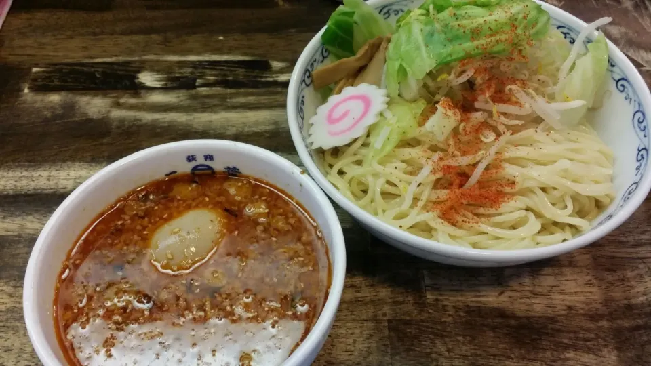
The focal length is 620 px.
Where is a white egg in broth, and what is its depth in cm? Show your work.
Location: (187, 240)
Edge pixels: (152, 261), (225, 215)
Span in pixels = √((225 − 152)² + (261 − 215)²) = 86 px
True span ≈ 4.4 cm
Distance from the camera = focal length × true span / span in pixels = 620 × 4.4 / 86 = 31.7 cm
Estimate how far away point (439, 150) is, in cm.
37.8
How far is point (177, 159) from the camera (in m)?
0.32
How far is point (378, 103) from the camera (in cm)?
37.8
